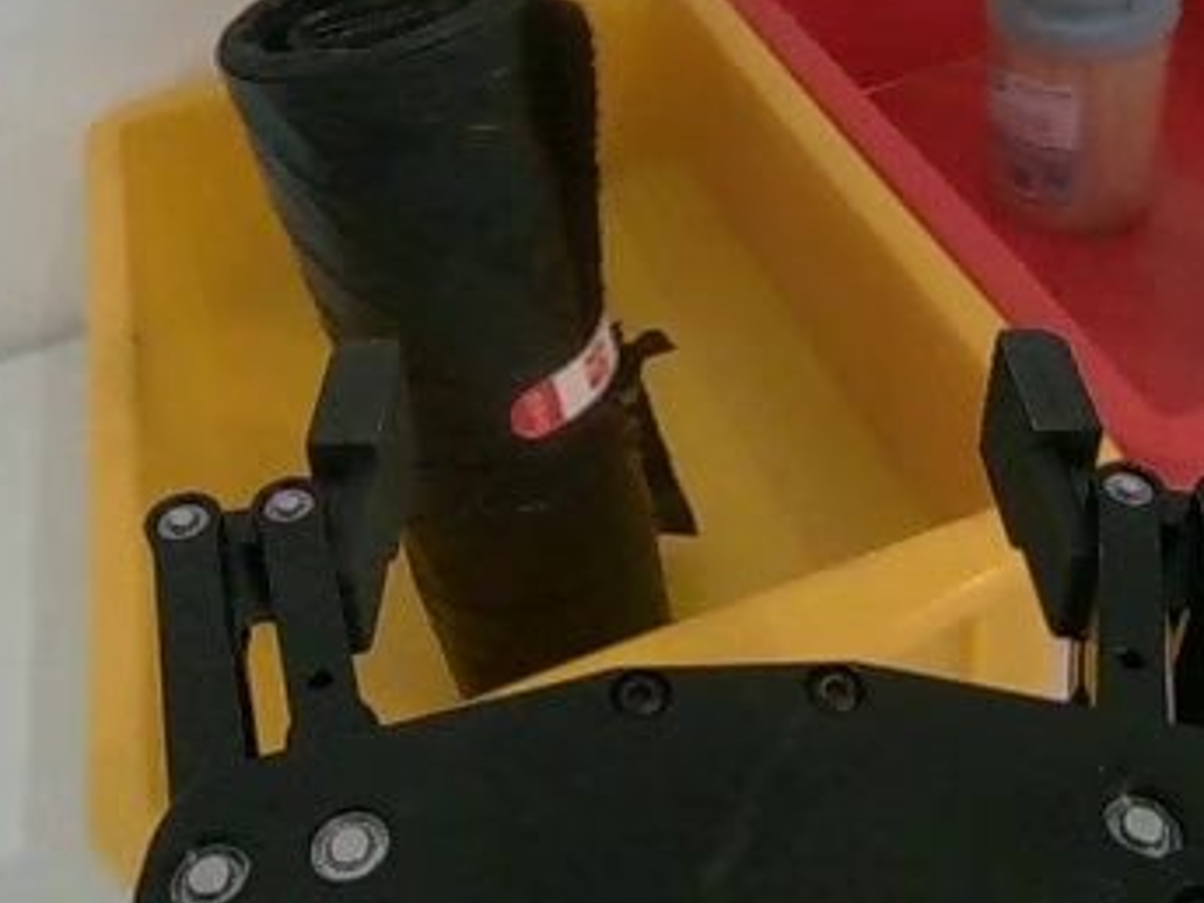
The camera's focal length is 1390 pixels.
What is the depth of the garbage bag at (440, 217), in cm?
22.3
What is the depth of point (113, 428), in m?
0.28
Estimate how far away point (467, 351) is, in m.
0.22
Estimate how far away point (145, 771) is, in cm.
21.6
